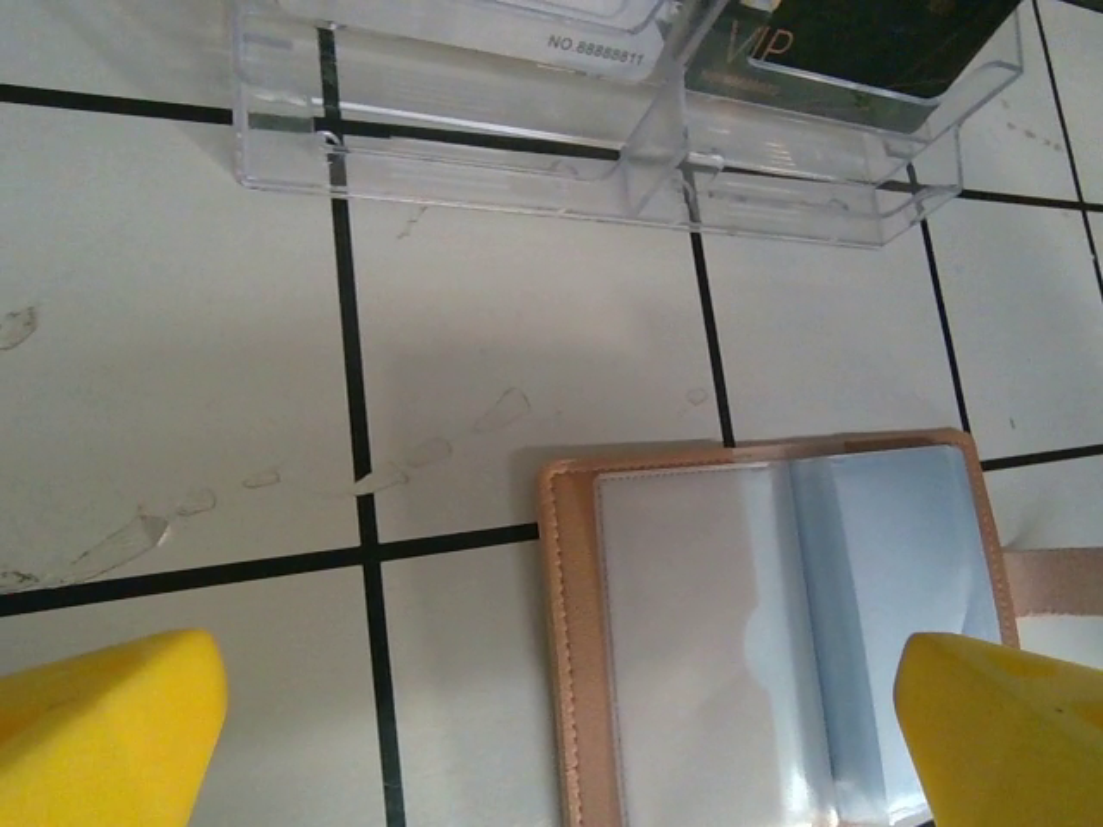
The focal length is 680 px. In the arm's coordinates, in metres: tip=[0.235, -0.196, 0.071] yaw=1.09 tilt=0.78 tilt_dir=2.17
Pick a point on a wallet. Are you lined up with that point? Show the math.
Wallet: at (741, 593)
Spot straight below the gripper: (436, 625)
Offset right in the picture ~ 0.078 m
Offset up in the picture ~ 0.006 m
Picture right, in the arm's axes = (cos(yaw), sin(yaw)) = (cos(1.09), sin(1.09)) = (0.462, 0.887)
Picture up, in the arm's axes = (-sin(yaw), cos(yaw)) = (-0.887, 0.462)
Move = offset right * picture right + offset up * picture up = 0.078 * (0.462, 0.887) + 0.006 * (-0.887, 0.462) = (0.031, 0.072) m
Target = tip + move = (0.235, -0.196) + (0.031, 0.072) = (0.266, -0.124) m
Distance to move = sqrt(0.031**2 + 0.072**2) = 0.078 m
Lined up (within 0.02 m)? 0.078 >= 0.02, so no
